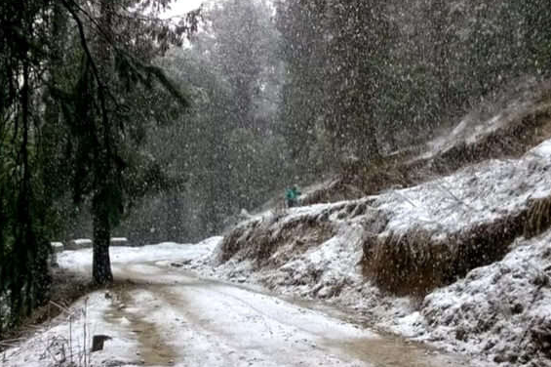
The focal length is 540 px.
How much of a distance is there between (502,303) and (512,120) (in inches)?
550

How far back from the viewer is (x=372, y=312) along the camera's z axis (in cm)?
1091

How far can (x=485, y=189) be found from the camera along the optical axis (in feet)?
35.7

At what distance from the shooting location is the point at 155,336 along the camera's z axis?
904 cm

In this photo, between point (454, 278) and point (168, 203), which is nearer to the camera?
point (454, 278)

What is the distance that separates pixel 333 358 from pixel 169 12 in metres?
14.1

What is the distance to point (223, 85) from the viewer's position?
49534 millimetres

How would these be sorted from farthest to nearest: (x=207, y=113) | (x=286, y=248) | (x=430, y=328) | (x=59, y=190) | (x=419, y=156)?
1. (x=207, y=113)
2. (x=419, y=156)
3. (x=286, y=248)
4. (x=430, y=328)
5. (x=59, y=190)

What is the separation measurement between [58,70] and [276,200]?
114 ft

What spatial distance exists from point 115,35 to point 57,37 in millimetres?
714

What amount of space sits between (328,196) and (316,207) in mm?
7251

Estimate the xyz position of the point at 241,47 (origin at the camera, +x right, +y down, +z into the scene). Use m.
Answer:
(-3.15, -12.61, 50.73)

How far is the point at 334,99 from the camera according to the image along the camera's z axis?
90.6 feet

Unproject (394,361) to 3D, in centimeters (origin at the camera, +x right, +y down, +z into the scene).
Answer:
(156, 233, 705)

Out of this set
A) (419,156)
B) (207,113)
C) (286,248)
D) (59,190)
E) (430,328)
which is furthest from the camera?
(207,113)

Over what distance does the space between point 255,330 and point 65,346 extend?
9.78ft

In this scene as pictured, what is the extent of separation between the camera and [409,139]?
3084 cm

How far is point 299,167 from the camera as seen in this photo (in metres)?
40.2

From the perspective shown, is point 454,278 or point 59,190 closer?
point 59,190

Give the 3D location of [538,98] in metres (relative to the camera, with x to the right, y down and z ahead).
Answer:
(10.18, -3.30, 20.79)

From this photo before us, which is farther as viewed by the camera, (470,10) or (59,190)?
(470,10)

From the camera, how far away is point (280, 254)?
18.2 metres

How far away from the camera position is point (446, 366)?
265 inches
